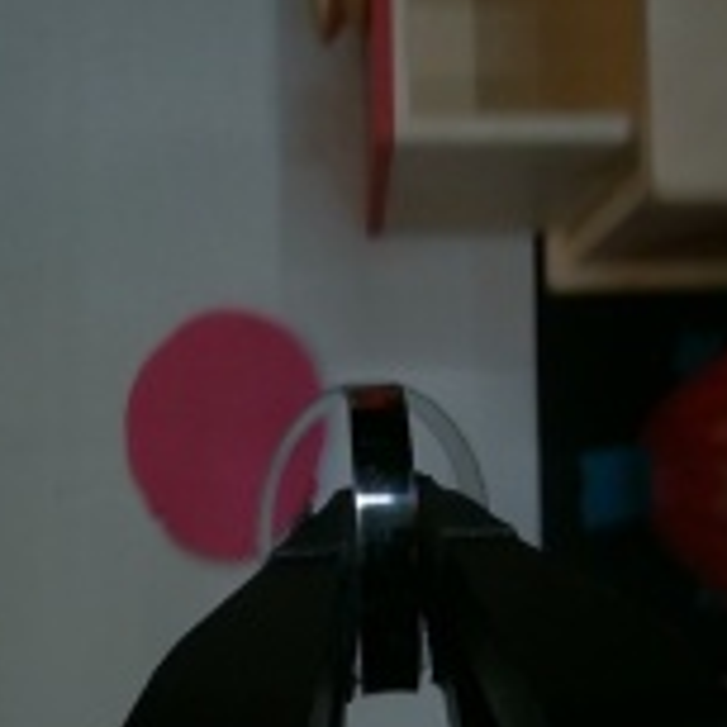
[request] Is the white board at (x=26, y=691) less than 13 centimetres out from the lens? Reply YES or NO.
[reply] NO
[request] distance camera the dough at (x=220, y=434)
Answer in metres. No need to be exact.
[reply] Approx. 0.31 metres
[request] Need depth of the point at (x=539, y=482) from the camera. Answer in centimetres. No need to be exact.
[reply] Approx. 32 centimetres
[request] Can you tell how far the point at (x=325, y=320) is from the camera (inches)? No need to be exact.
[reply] Approx. 13 inches
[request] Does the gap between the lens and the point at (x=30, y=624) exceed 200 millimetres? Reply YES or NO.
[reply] YES
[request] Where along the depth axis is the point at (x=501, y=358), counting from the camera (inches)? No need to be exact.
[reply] Approx. 13 inches
